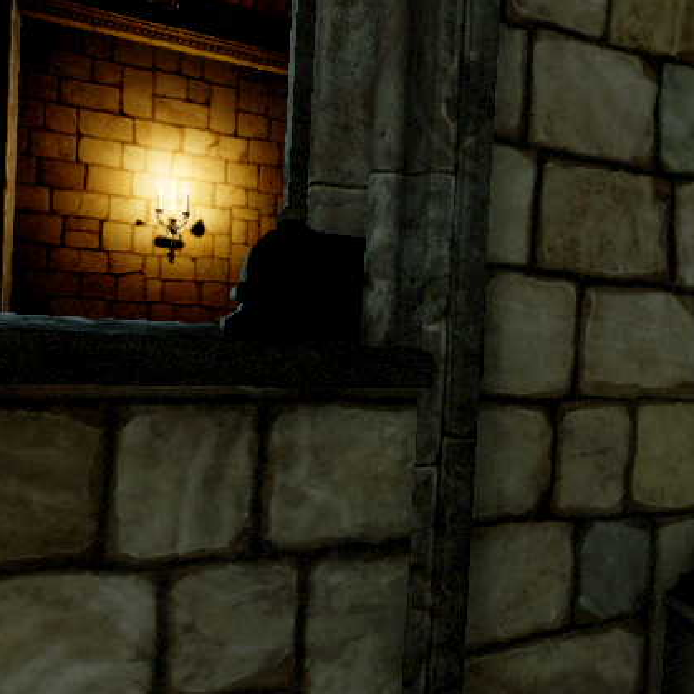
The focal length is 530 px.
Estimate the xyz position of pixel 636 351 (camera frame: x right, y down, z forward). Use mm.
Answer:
(896, 15, 1527)

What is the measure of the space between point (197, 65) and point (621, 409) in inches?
317

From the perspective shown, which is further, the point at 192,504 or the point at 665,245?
the point at 665,245

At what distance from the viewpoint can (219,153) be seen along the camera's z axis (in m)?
7.93

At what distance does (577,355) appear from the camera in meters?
1.47

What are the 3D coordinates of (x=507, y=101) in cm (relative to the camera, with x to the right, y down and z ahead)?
(44, -66, 137)

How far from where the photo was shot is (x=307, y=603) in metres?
1.32

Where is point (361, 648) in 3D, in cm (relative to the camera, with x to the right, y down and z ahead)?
(5, 76, 135)

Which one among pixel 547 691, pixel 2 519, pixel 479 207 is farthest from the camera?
pixel 547 691

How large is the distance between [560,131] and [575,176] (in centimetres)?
13

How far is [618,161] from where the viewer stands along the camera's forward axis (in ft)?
4.83

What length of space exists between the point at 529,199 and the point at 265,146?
7331 mm

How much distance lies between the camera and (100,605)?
3.92 ft

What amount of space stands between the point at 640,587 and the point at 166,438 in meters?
1.47

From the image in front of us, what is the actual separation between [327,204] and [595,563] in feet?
4.32

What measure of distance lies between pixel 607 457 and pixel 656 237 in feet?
2.29

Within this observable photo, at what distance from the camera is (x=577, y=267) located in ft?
4.76

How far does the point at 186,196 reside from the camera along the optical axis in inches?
302

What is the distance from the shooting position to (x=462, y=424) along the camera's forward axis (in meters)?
1.32

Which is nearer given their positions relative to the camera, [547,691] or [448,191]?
[448,191]

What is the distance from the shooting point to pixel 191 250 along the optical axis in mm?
7894

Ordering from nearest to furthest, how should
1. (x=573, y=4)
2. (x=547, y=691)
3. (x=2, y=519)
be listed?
(x=2, y=519), (x=573, y=4), (x=547, y=691)
